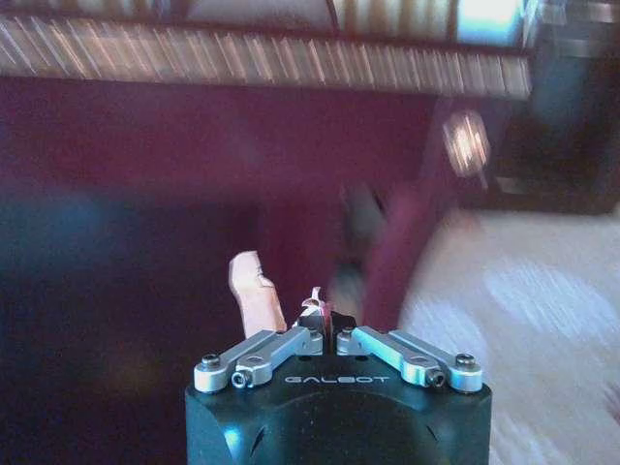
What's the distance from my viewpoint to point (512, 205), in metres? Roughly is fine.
~1.85 metres.

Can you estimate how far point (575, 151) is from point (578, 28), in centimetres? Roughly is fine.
~53 centimetres.

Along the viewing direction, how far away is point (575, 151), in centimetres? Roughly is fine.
~173 centimetres.

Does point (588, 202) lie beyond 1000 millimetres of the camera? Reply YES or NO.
YES.

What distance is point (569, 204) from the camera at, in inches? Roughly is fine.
~72 inches.

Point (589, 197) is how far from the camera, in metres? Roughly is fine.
~1.80 metres.

